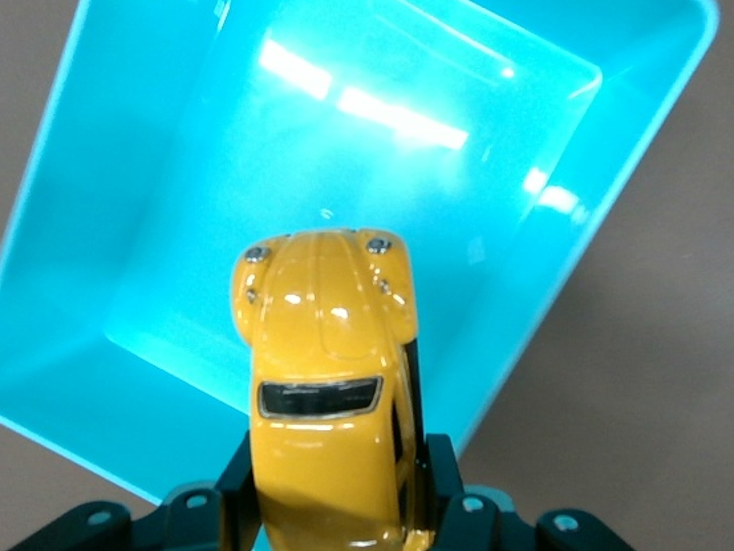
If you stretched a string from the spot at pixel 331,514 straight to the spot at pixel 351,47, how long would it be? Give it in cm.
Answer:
26.9 centimeters
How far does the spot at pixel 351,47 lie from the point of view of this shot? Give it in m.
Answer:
Roughly 0.310 meters from the viewpoint.
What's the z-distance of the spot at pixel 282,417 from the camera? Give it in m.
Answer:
The depth is 0.123 meters.
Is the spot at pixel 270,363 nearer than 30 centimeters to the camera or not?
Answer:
Yes.
